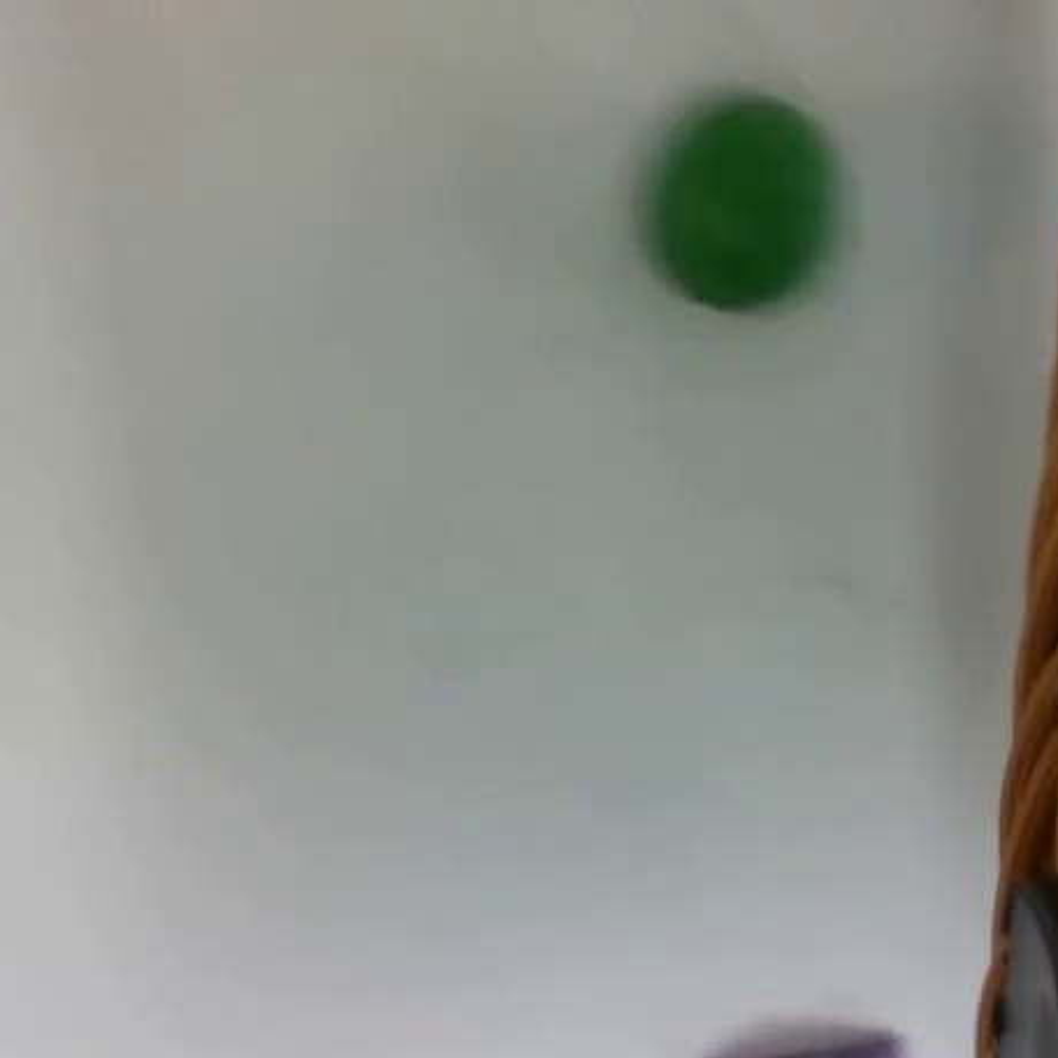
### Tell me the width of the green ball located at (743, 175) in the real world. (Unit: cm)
4.4 cm

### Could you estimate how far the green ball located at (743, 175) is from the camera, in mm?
325 mm

